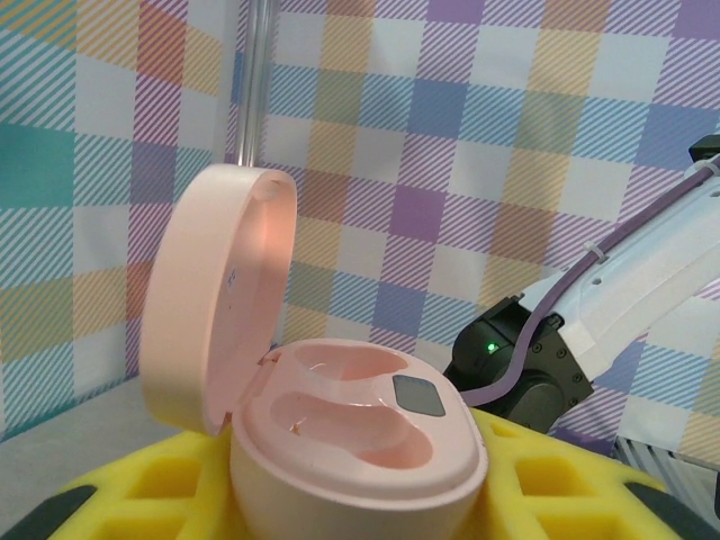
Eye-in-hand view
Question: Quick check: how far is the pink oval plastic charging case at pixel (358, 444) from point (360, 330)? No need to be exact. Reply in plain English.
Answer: About 78 centimetres.

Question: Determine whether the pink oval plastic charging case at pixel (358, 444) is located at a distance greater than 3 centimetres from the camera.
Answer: Yes

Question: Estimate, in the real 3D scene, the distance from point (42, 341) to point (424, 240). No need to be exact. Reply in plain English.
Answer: Roughly 58 centimetres in a straight line.

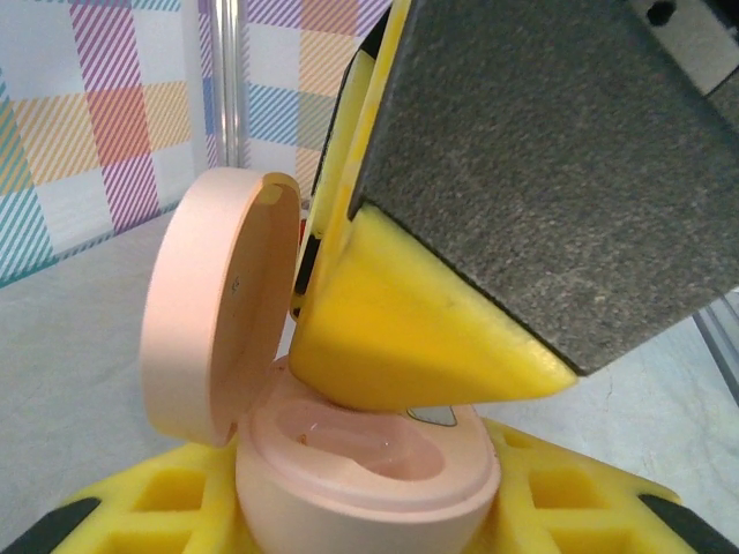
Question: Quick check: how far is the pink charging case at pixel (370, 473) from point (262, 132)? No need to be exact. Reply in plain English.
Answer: About 79 centimetres.

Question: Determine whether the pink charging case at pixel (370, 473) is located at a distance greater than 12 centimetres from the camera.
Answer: No

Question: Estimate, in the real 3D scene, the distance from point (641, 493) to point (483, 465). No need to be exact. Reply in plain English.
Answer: Roughly 2 centimetres in a straight line.

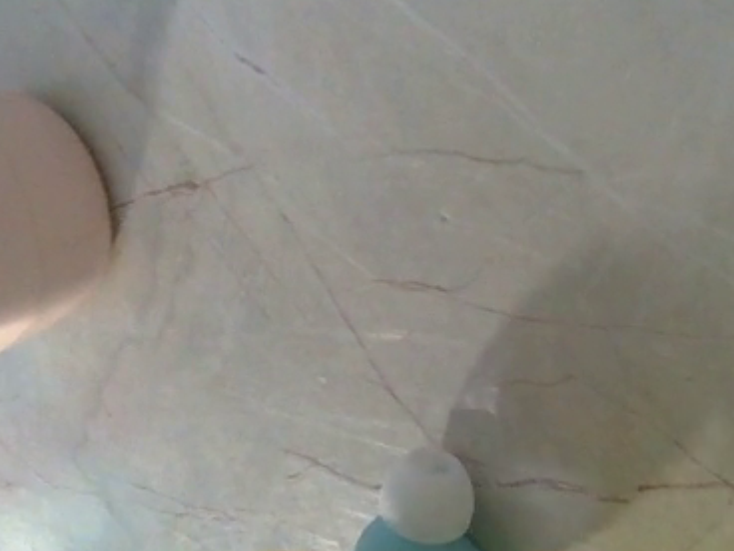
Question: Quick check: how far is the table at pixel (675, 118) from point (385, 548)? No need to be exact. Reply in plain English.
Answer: About 7 centimetres.

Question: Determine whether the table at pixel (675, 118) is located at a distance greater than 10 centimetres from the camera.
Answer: No

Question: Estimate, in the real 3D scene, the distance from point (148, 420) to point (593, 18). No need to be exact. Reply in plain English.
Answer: Roughly 11 centimetres in a straight line.

